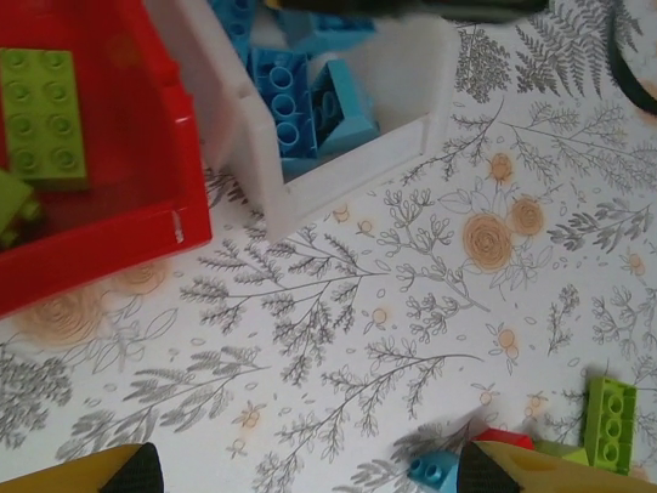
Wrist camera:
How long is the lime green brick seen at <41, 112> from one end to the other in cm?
6.5cm

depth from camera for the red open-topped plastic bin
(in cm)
20.4cm

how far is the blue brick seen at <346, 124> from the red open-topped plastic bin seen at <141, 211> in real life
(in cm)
11.3cm

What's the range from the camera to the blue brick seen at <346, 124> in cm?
24.3cm

